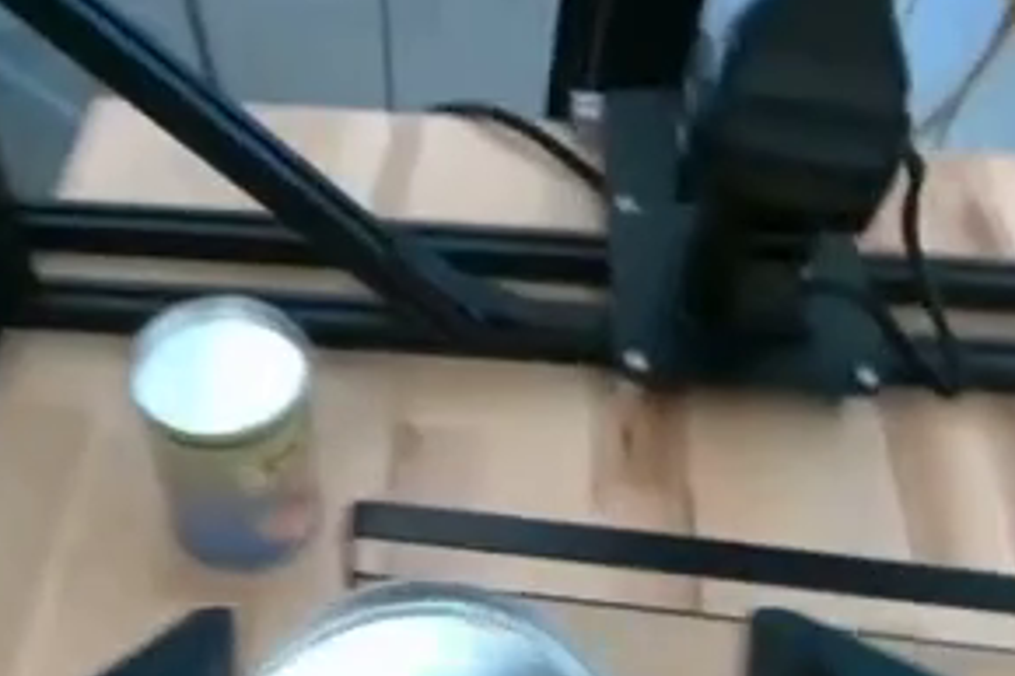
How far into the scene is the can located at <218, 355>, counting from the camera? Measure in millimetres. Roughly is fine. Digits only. 432
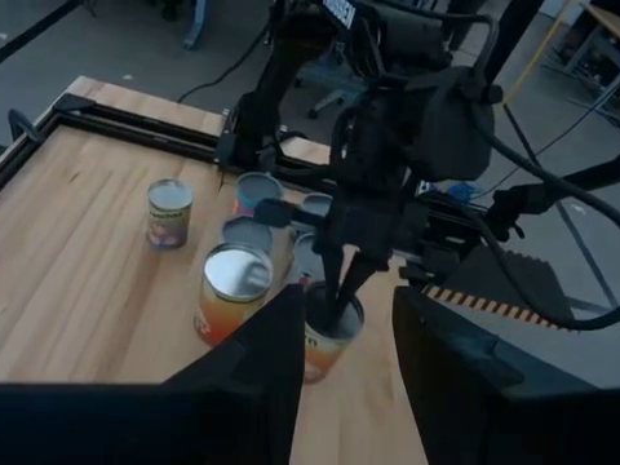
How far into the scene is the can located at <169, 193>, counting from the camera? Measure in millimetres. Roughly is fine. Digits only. 646
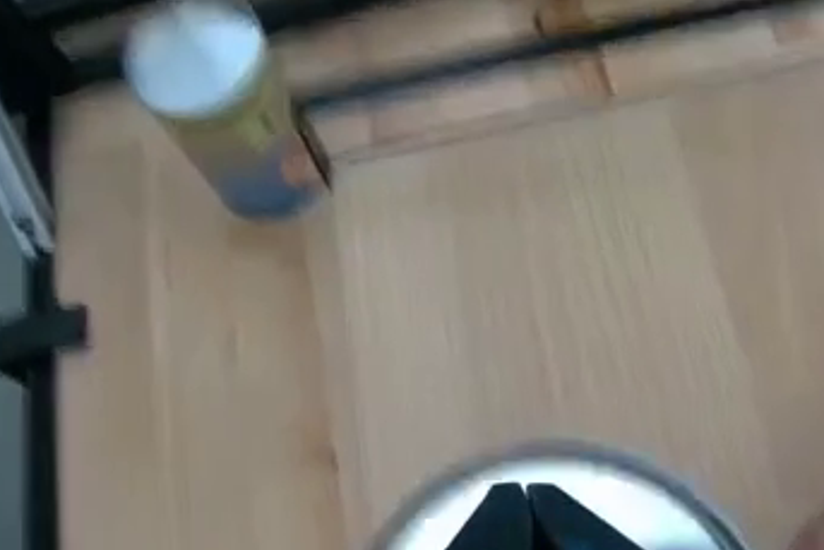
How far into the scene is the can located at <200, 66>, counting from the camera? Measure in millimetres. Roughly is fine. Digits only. 362
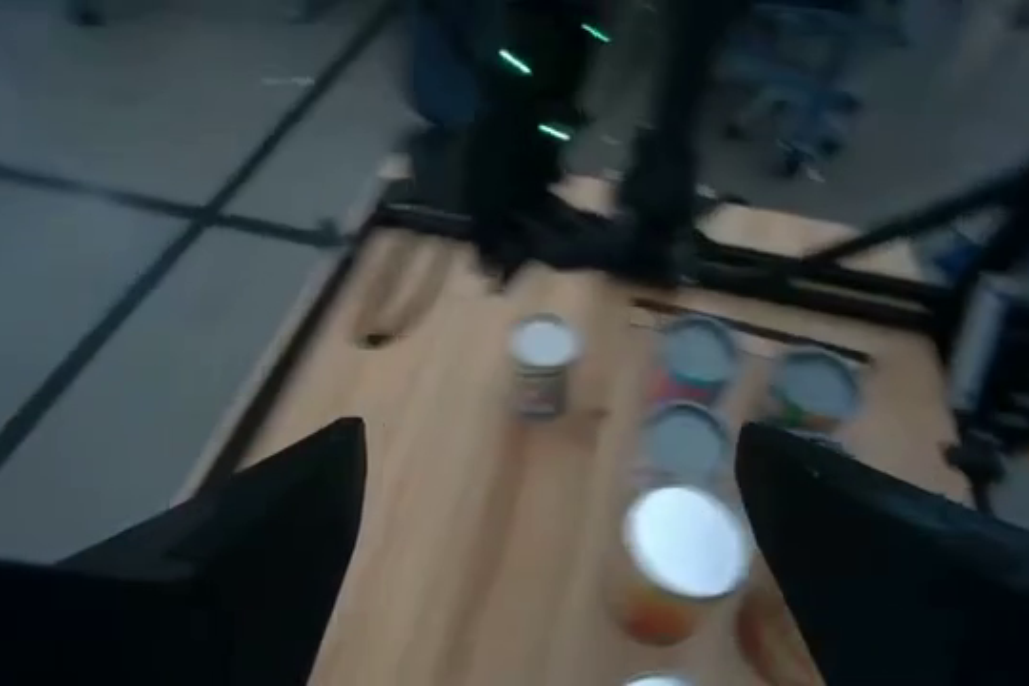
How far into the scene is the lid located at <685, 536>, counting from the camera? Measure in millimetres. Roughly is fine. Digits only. 338
